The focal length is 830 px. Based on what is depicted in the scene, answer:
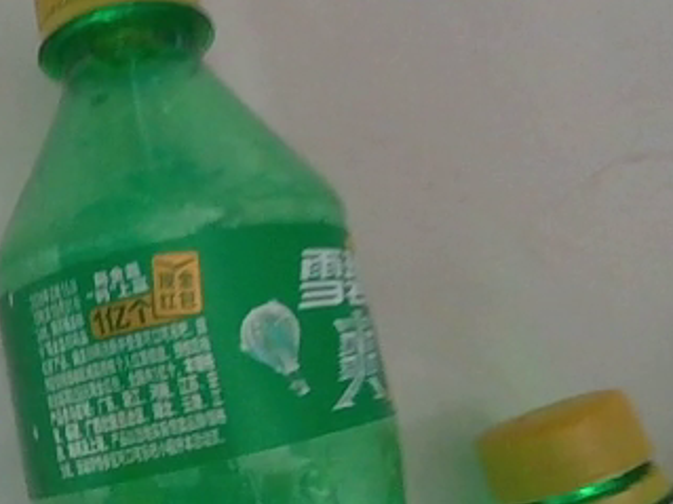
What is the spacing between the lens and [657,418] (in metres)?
0.199

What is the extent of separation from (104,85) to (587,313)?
0.124m

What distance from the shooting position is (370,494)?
0.391 feet

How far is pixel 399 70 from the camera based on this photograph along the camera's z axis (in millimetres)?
201

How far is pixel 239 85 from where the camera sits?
0.187 metres

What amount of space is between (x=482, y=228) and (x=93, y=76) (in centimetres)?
10.0

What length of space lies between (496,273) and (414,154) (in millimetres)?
33

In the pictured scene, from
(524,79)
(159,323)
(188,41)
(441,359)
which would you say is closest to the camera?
(159,323)

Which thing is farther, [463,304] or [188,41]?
[463,304]

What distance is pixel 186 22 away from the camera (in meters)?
0.140

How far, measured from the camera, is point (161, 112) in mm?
128

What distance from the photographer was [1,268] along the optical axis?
123 millimetres

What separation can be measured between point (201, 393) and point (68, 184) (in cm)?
3.8

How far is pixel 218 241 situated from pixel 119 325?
0.018 m

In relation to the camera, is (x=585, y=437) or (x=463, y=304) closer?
(x=585, y=437)

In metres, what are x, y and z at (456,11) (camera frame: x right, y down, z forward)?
(0.029, -0.059, 0.209)

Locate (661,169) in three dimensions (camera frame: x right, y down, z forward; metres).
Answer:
(0.080, -0.020, 0.216)

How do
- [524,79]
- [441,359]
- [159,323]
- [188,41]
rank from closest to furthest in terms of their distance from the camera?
[159,323]
[188,41]
[441,359]
[524,79]

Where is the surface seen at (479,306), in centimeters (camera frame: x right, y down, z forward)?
(3.2, 1.2, 19.2)

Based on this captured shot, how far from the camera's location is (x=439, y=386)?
185 millimetres

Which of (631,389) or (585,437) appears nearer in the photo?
(585,437)

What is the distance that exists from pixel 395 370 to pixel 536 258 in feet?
0.146

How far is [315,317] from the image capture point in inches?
4.66
